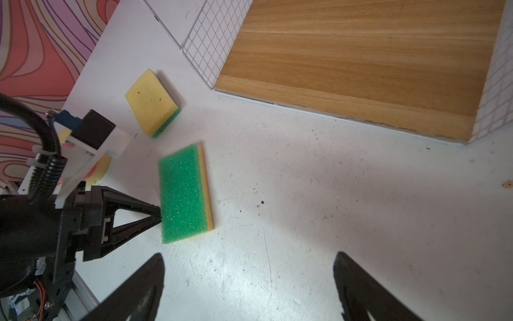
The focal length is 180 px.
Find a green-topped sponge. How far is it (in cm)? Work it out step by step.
Position in the image: (186, 211)
Endpoints: (176, 151), (188, 237)
Apparent size = sqrt((188 - 176)^2 + (237 - 151)^2) = 87 px
True size ≈ 11.9 cm
Distance from the camera = focal length * true size / apparent size = 180 * 11.9 / 87 = 24.6 cm
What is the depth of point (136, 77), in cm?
39.0
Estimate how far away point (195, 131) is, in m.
0.29
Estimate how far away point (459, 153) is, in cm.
16.6
